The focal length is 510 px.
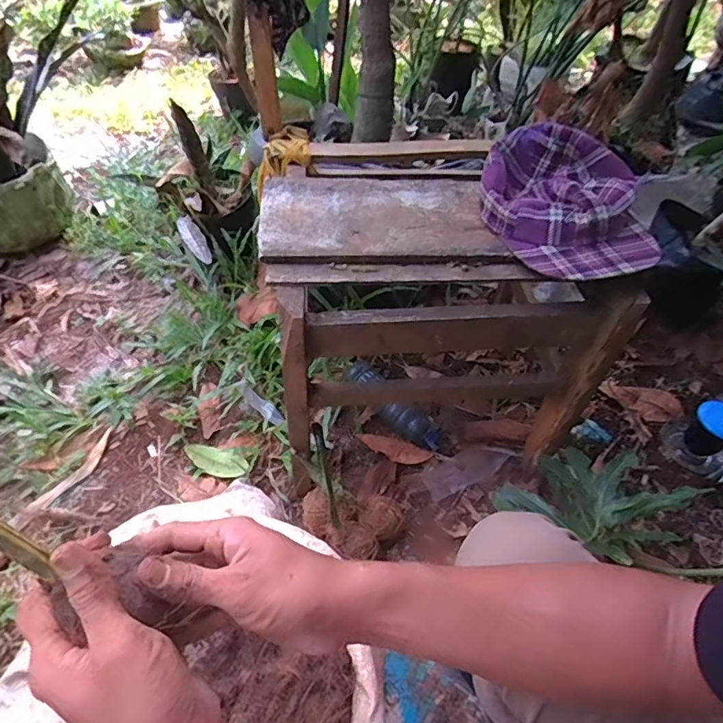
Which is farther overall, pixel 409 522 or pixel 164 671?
pixel 409 522

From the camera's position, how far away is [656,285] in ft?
3.940

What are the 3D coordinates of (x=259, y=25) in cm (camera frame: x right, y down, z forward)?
(-13.2, -43.5, 65.6)

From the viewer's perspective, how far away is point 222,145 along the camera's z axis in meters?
1.753

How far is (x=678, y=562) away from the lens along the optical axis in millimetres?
853

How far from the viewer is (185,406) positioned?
3.324 ft

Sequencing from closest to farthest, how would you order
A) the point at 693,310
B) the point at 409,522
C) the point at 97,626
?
the point at 97,626 → the point at 409,522 → the point at 693,310

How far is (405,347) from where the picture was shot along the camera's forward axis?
2.104 feet

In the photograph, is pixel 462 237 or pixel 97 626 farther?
pixel 462 237

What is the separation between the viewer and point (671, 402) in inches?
41.80

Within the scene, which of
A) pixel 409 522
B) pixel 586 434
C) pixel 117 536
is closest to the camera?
pixel 117 536

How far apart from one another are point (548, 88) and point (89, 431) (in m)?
1.331

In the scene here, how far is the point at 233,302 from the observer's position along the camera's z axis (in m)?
1.161

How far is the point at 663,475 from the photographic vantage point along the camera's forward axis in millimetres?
949

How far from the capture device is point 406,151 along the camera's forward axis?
0.836m

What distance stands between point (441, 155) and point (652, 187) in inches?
39.81

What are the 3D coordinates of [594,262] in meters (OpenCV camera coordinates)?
(0.276, -0.117, 0.601)

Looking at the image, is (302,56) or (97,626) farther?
(302,56)

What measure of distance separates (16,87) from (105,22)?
1.338 metres

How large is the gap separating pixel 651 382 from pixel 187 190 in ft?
3.708

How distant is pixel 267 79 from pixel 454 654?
71.5 centimetres

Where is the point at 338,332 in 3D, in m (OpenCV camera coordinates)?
(-0.028, -0.035, 0.613)

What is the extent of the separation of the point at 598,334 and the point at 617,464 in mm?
273
